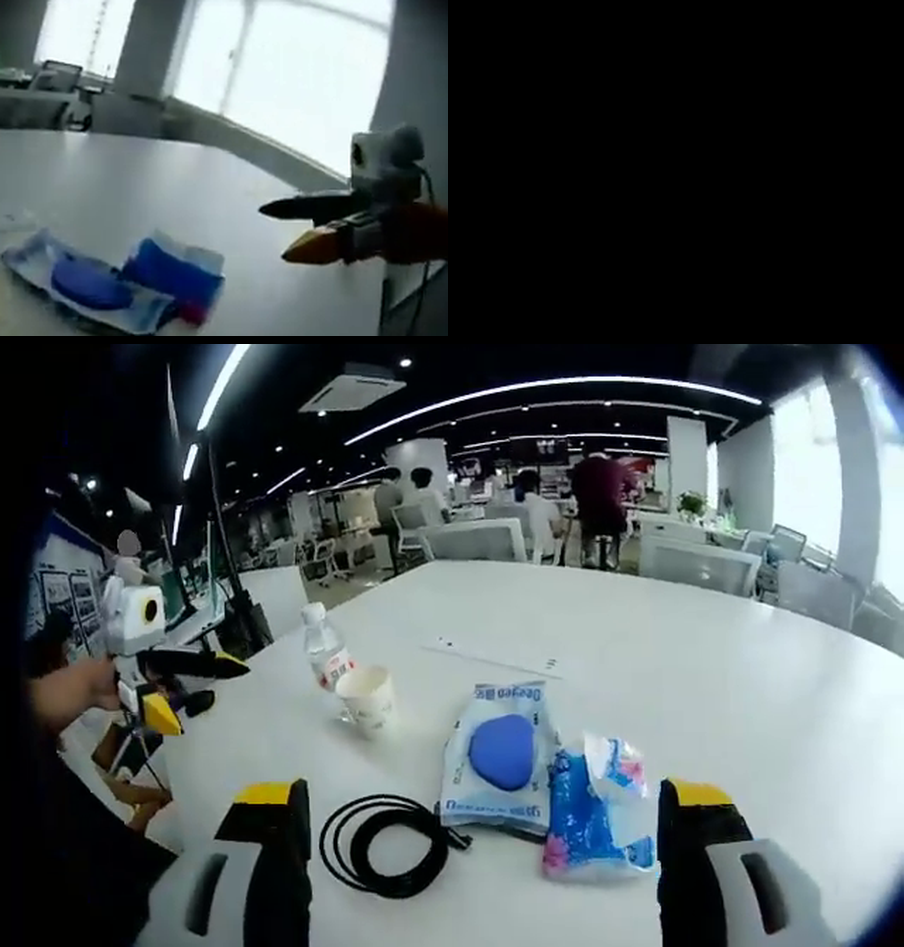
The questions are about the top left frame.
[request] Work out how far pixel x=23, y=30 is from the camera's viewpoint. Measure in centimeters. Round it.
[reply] About 424 centimeters
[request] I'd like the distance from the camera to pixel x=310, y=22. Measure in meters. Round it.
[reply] About 2.50 meters
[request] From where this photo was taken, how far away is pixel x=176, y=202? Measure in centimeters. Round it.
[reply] About 78 centimeters
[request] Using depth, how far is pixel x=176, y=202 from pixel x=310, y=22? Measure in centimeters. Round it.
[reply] About 232 centimeters
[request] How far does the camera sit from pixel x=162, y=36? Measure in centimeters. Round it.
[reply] About 323 centimeters
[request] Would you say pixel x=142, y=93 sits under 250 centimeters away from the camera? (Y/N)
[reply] N
